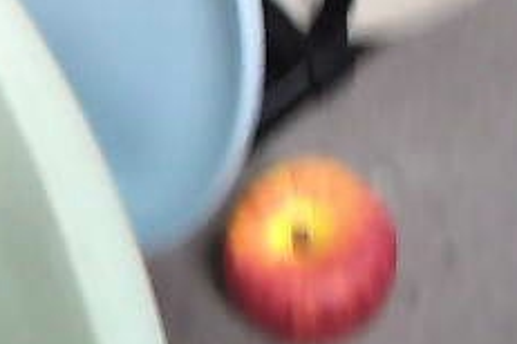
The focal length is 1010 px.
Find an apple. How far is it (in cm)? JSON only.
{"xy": [312, 244], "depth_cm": 38.0}
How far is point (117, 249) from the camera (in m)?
0.097
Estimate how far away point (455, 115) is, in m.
0.471
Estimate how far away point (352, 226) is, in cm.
38.1
